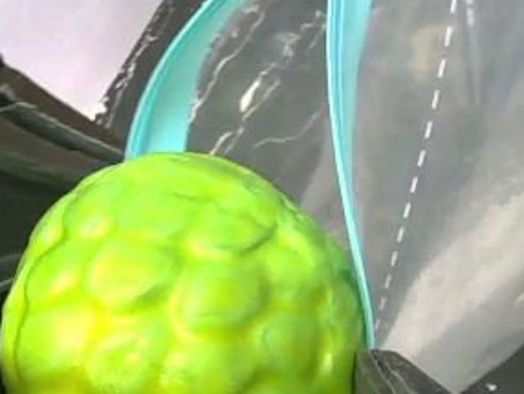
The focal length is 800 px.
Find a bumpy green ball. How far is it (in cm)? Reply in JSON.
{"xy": [180, 328], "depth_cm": 12.3}
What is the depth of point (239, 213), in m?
0.14
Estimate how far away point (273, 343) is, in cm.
12.8
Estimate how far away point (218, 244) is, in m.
0.13
